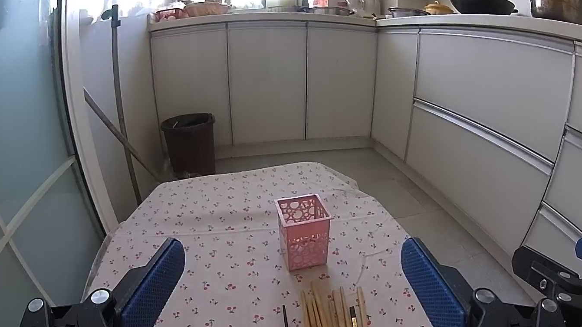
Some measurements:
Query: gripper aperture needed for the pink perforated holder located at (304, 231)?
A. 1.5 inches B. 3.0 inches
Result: B.
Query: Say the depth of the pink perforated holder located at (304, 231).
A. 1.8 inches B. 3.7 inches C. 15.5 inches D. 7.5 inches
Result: C.
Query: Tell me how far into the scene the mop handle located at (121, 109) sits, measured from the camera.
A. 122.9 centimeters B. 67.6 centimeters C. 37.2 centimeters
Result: B.
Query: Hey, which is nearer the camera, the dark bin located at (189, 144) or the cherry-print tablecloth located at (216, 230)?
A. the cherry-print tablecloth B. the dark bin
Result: A.
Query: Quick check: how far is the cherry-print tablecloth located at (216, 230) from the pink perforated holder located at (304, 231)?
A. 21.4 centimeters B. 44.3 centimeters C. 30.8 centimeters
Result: A.
